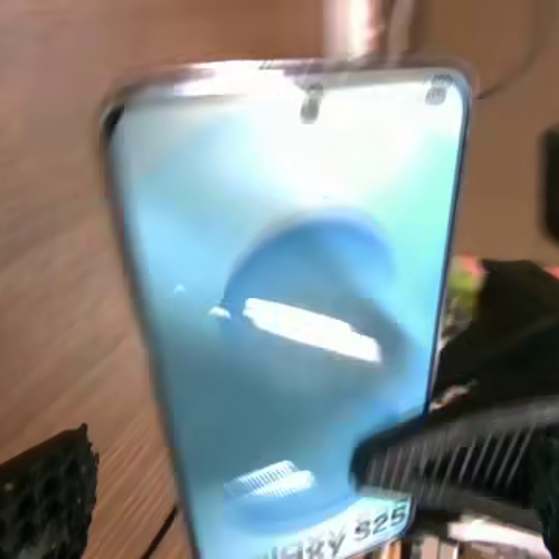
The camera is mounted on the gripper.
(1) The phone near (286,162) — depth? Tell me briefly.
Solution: Roughly 89 millimetres from the viewpoint.
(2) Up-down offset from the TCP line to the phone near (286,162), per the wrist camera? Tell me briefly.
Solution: 52 millimetres up in the wrist view.
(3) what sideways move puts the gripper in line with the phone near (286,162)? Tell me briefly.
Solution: That's 6 millimetres to the left.
